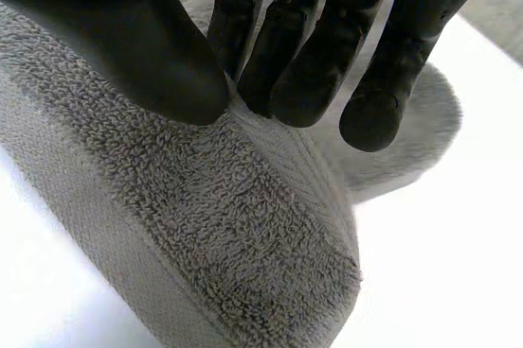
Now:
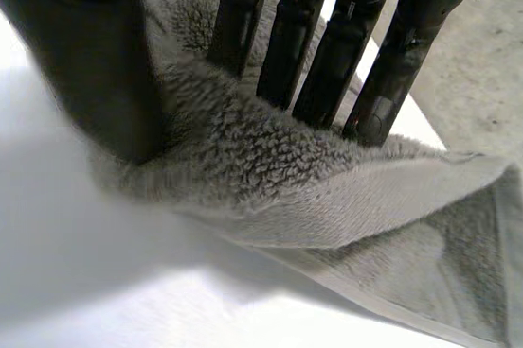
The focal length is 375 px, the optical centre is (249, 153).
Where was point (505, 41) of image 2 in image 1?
out of view
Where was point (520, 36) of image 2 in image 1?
out of view
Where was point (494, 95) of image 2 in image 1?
out of view
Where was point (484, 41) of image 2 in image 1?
out of view
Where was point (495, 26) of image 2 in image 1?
out of view
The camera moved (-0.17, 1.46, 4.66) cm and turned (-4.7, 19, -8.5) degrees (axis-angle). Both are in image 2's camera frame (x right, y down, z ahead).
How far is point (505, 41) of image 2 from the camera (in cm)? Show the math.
In image 1: out of view, so can't triangulate
Depth by eye ≈ 55.1 cm
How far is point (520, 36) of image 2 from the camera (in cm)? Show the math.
In image 1: out of view, so can't triangulate
Depth by eye ≈ 54.0 cm
